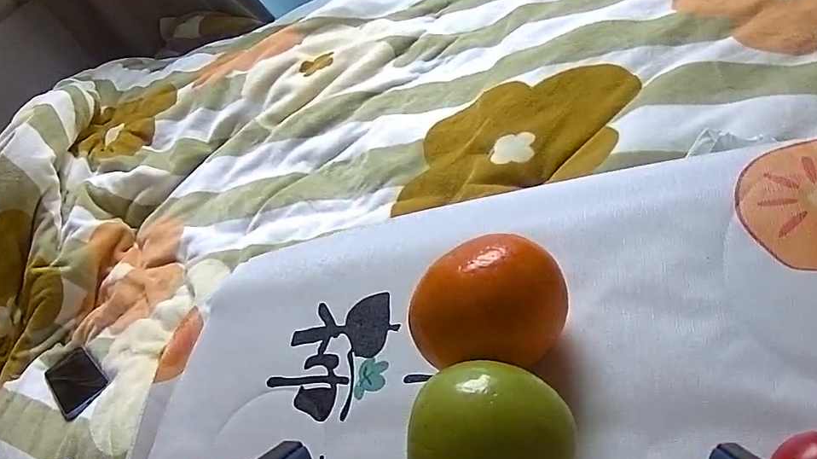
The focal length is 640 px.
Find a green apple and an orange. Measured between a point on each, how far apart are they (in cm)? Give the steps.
Green apple: pixel (489, 434), depth ≈ 19.6 cm
Orange: pixel (495, 299), depth ≈ 23.3 cm
Offset across the image ≈ 4.2 cm
Depth offset = 23.3 − 19.6 = 3.7 cm
Distance = √(offset across the image² + depth offset²) = √(4.2² + 3.7²) = 5.6 cm
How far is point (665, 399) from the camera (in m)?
0.230
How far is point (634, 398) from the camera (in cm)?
23.5
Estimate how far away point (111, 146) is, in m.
0.997
